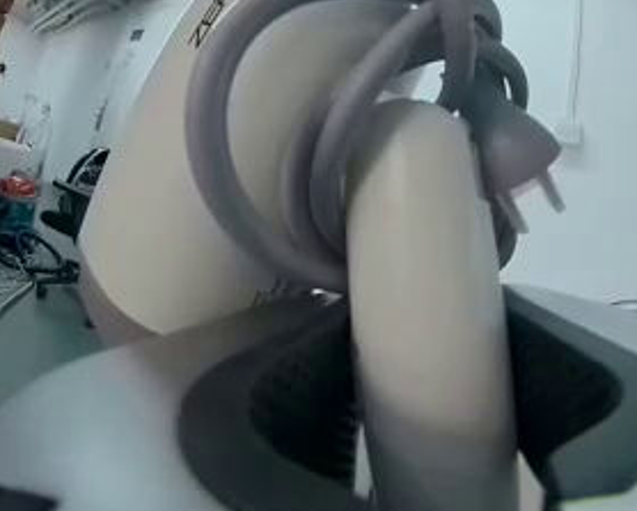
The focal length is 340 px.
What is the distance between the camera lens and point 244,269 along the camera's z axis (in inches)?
4.11

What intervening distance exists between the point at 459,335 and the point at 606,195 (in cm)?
112.6

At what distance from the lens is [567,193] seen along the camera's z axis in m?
0.897

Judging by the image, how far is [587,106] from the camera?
81.2 cm

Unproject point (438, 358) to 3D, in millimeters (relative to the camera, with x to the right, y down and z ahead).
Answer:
(25, 24, 78)

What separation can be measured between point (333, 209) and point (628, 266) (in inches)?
45.31

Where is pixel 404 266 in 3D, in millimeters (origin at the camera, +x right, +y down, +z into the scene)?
(19, 3, 80)

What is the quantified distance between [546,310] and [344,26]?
96 millimetres

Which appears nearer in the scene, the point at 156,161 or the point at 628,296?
the point at 156,161

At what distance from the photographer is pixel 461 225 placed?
0.255 feet

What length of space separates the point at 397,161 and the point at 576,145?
1.139m

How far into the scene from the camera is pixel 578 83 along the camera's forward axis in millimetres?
817

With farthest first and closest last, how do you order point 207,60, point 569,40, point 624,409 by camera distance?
point 569,40 > point 207,60 > point 624,409

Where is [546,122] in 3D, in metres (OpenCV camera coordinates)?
(0.737, -0.394, 0.905)

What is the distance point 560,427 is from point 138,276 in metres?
0.118

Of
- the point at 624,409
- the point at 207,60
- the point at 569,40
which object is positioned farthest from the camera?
the point at 569,40

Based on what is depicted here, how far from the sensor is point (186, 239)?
0.330ft

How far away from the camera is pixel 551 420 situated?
79 millimetres

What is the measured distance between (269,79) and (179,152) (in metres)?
0.032

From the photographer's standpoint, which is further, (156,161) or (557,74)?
(557,74)

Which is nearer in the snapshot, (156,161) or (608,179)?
(156,161)

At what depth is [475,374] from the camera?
0.079 meters

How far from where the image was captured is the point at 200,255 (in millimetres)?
102
